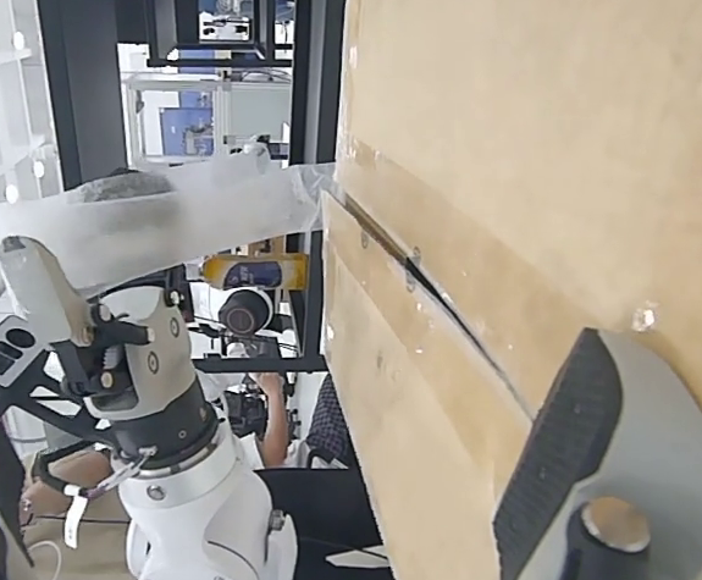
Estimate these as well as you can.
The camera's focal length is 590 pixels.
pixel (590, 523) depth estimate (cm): 7.6
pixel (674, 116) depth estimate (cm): 9.3
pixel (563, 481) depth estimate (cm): 8.5
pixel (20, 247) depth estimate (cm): 22.8
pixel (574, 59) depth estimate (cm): 12.0
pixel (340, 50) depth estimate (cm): 74.6
